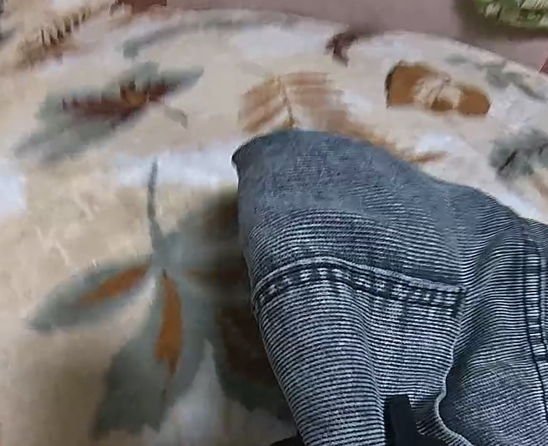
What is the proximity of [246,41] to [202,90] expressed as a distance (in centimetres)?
12.2

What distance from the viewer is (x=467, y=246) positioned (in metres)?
0.142

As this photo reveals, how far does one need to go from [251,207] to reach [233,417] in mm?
83

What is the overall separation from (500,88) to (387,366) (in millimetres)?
455

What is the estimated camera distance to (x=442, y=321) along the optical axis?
0.395 feet

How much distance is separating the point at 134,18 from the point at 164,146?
31.0cm

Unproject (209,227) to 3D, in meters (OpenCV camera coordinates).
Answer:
(-0.034, 0.002, 0.208)

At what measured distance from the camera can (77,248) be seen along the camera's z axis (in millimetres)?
191

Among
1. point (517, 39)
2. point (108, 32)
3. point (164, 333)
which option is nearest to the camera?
point (164, 333)

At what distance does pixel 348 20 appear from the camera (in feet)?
1.677

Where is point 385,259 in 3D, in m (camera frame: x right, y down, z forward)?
(0.035, 0.011, 0.121)

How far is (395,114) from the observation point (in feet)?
1.050

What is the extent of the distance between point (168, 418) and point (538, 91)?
0.588 meters

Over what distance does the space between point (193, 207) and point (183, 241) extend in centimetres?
2.3

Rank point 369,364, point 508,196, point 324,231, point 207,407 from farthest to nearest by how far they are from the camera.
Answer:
point 508,196, point 207,407, point 324,231, point 369,364

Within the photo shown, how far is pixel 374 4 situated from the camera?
49.5 centimetres

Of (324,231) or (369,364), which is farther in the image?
(324,231)

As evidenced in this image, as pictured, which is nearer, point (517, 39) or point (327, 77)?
point (327, 77)

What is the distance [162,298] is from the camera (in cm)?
17.7

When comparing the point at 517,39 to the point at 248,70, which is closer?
the point at 248,70

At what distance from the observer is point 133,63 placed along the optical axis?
338 mm

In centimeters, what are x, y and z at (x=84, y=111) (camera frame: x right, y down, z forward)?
(-15.3, -9.5, 27.9)

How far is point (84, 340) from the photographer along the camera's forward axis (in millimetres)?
158
